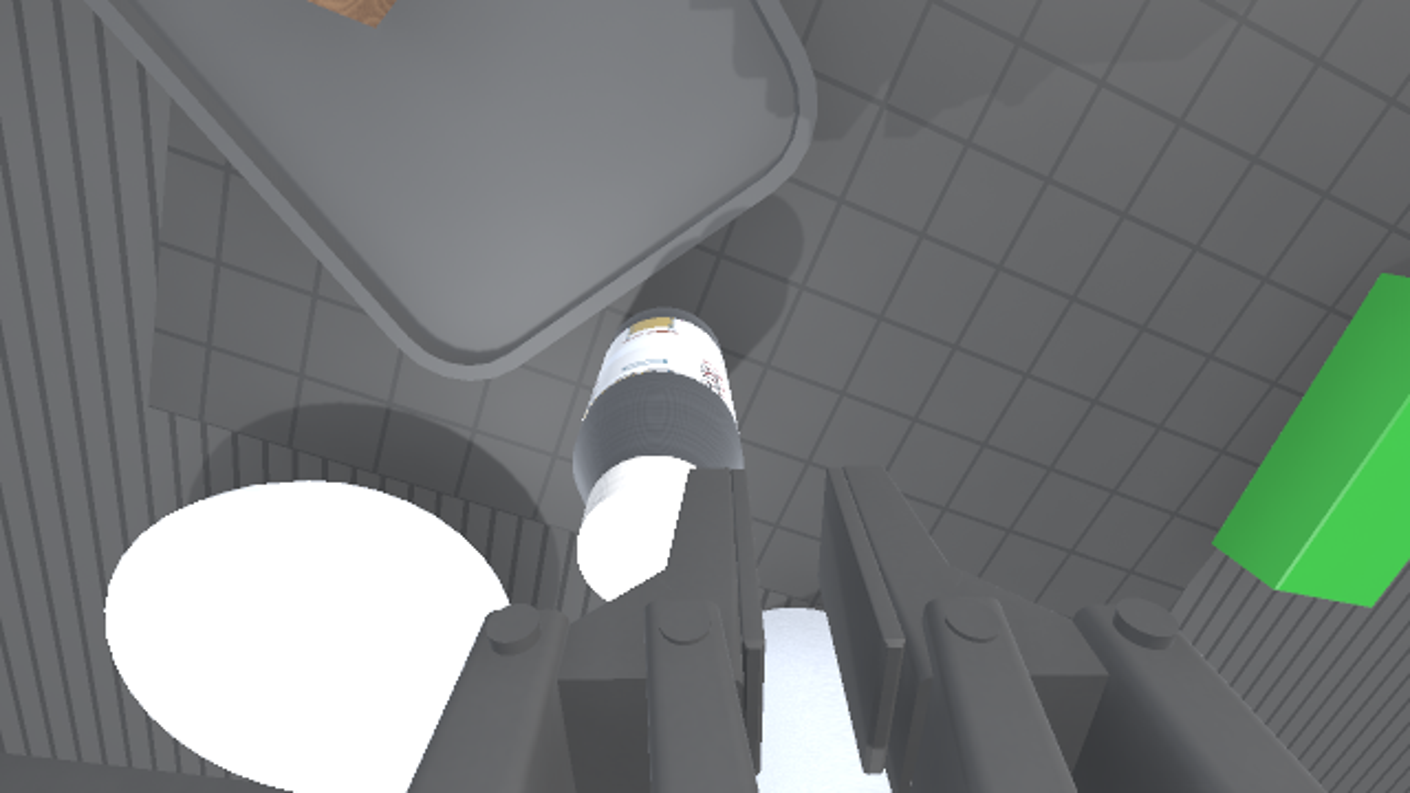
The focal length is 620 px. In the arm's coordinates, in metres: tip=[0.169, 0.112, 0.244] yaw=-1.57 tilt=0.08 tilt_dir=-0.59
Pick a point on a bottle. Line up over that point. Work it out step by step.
Bottle: at (648, 443)
Spot straight below the gripper: (719, 296)
Gap right in the image ≈ -0.022 m
Gap up in the image ≈ -0.010 m
Image right, in the arm's axes = (cos(yaw), sin(yaw)) = (cos(-1.57), sin(-1.57)) = (0.001, -1.000)
Image up, in the arm's axes = (-sin(yaw), cos(yaw)) = (1.000, 0.001)
Move = gap right × image right + gap up × image up = -0.022 × (0.001, -1.000) + (-0.010) × (1.000, 0.001) = (-0.010, 0.022) m
New position = tip + move = (0.169, 0.112) + (-0.010, 0.022) = (0.159, 0.134) m
Distance to move = √((-0.010)² + 0.022²) = 0.024 m
Lined up to begin with (within 0.02 m)? 0.024 ≥ 0.02, so no
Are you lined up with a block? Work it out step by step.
Block: at (1338, 468)
Spot straight below the gripper: (719, 296)
Gap right in the image ≈ 0.229 m
Gap up in the image ≈ -0.063 m
Image right, in the arm's axes = (cos(yaw), sin(yaw)) = (cos(-1.57), sin(-1.57)) = (0.001, -1.000)
Image up, in the arm's axes = (-sin(yaw), cos(yaw)) = (1.000, 0.001)
Move = gap right × image right + gap up × image up = 0.229 × (0.001, -1.000) + (-0.063) × (1.000, 0.001) = (-0.063, -0.229) m
New position = tip + move = (0.169, 0.112) + (-0.063, -0.229) = (0.106, -0.117) m
Distance to move = √((-0.063)² + (-0.229)²) = 0.238 m
Lined up (within 0.02 m)? 0.238 ≥ 0.02, so no
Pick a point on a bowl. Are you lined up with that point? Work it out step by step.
Bowl: at (300, 631)
Spot straight below the gripper: (719, 296)
Gap right in the image ≈ -0.181 m
Gap up in the image ≈ -0.140 m
Image right, in the arm's axes = (cos(yaw), sin(yaw)) = (cos(-1.57), sin(-1.57)) = (0.001, -1.000)
Image up, in the arm's axes = (-sin(yaw), cos(yaw)) = (1.000, 0.001)
Move = gap right × image right + gap up × image up = -0.181 × (0.001, -1.000) + (-0.140) × (1.000, 0.001) = (-0.140, 0.181) m
New position = tip + move = (0.169, 0.112) + (-0.140, 0.181) = (0.029, 0.293) m
Distance to move = √((-0.140)² + 0.181²) = 0.229 m
Lined up (within 0.02 m)? 0.229 ≥ 0.02, so no
